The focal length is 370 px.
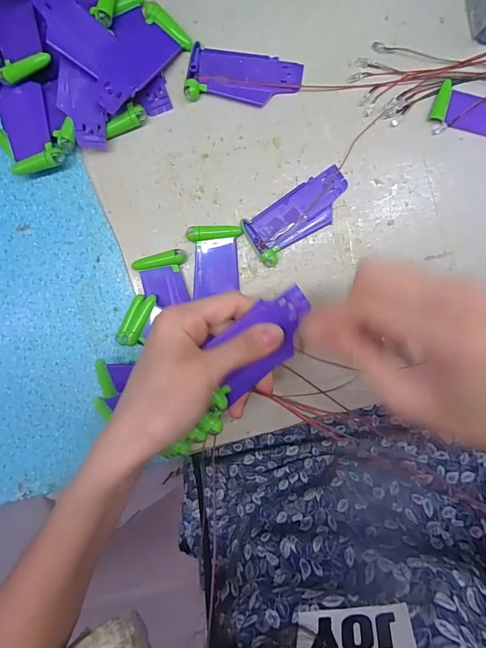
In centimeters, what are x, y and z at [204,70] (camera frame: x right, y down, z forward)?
(-3.1, -20.2, 27.9)

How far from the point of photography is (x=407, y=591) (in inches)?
9.61

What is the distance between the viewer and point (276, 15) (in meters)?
0.276

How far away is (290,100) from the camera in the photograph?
28.4 cm

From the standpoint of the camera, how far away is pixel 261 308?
0.238 metres

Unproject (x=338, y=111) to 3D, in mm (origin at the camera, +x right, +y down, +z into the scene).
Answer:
(76, -170, 284)

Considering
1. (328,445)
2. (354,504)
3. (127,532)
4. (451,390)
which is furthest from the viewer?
(127,532)

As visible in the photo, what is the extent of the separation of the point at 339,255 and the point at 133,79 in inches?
8.33

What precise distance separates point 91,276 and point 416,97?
299mm

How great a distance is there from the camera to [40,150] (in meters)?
0.281

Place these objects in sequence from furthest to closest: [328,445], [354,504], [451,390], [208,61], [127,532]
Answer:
[127,532]
[328,445]
[354,504]
[208,61]
[451,390]

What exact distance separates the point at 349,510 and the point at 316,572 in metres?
0.067

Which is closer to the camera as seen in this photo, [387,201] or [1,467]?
[387,201]

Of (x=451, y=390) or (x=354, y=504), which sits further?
(x=354, y=504)

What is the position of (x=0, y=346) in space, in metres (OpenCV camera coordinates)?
(-0.211, 0.019, 0.317)

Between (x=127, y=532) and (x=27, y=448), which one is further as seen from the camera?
(x=127, y=532)

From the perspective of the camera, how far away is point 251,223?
0.964 feet

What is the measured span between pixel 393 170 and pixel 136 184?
0.687ft

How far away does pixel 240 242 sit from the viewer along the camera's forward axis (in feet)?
0.994

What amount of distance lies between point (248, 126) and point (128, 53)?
0.107 metres

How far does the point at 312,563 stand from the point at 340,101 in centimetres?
38.1

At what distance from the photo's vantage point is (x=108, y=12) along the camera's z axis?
0.862ft

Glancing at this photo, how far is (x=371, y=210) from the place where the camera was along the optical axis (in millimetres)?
293
